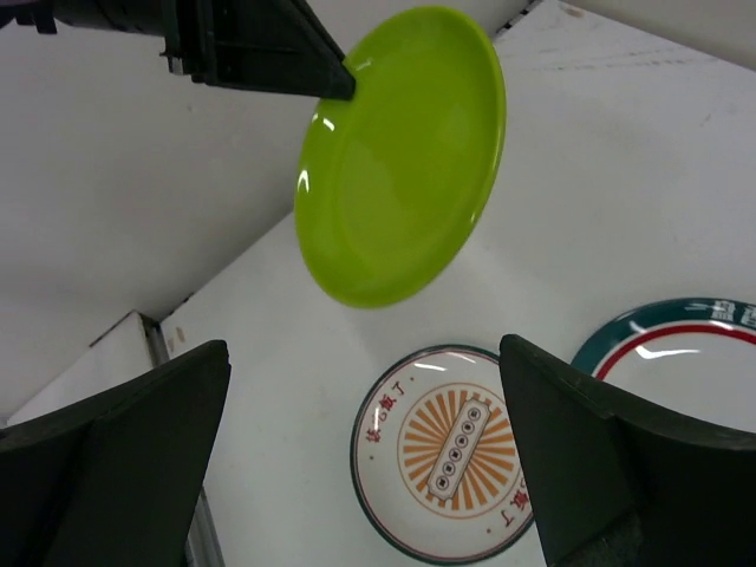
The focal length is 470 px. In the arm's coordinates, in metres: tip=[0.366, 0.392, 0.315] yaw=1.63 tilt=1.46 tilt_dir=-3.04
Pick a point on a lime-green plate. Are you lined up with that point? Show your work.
Lime-green plate: at (399, 160)
Spot straight below the gripper: (520, 489)
Offset right in the image ≈ 0.002 m
Offset up in the image ≈ 0.120 m
Image right, in the arm's axes = (cos(yaw), sin(yaw)) = (cos(1.63), sin(1.63)) = (-0.059, 0.998)
Image up, in the arm's axes = (-sin(yaw), cos(yaw)) = (-0.998, -0.059)
Move = offset right · image right + offset up · image up = 0.002 · (-0.059, 0.998) + 0.120 · (-0.998, -0.059) = (-0.120, -0.005) m
Target = tip + move = (0.366, 0.392) + (-0.120, -0.005) = (0.246, 0.387) m
Length of the move = √((-0.120)² + (-0.005)²) = 0.120 m
Lined up (within 0.02 m)? 0.120 ≥ 0.02, so no
